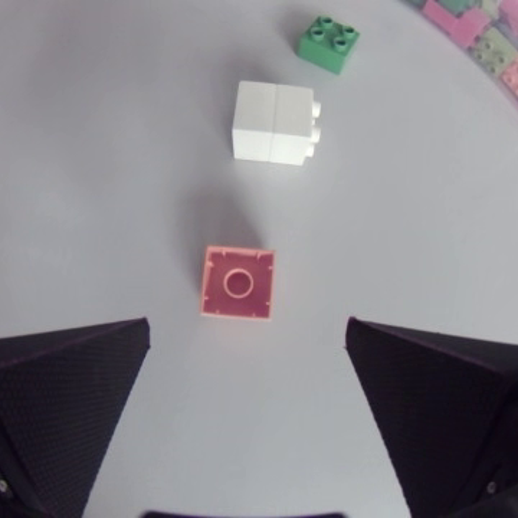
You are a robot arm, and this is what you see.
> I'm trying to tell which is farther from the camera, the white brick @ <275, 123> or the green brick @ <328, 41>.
The green brick, I'd say.
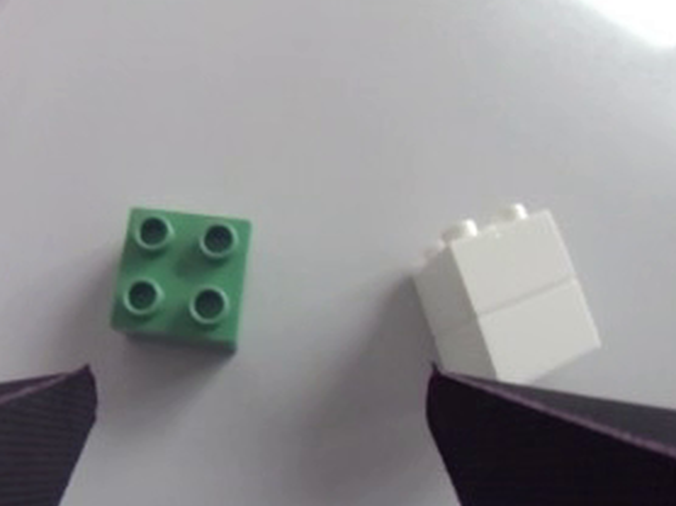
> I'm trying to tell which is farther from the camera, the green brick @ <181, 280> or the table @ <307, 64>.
The table, I'd say.
